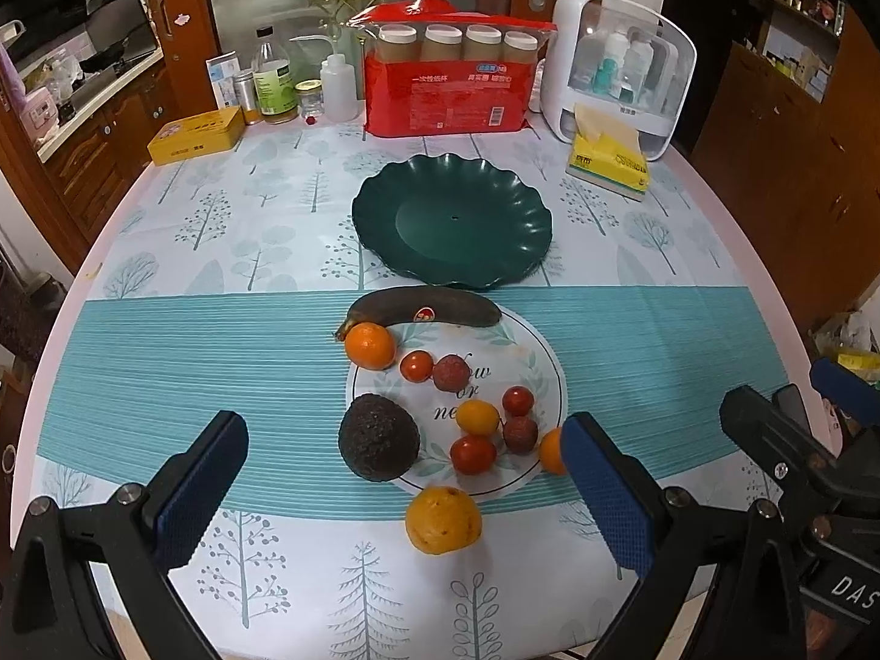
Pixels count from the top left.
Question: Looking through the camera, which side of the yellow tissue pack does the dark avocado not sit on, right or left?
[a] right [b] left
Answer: [a] right

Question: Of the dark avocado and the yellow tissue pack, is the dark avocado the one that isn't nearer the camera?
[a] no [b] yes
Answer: [a] no

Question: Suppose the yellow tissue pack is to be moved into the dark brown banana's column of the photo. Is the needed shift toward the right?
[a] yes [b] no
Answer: [b] no

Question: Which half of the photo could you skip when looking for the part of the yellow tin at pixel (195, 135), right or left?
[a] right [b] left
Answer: [a] right

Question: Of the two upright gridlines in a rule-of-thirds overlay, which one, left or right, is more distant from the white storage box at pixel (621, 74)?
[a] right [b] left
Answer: [b] left

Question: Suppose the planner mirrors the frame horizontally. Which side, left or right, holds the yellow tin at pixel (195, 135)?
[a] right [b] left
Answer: [a] right

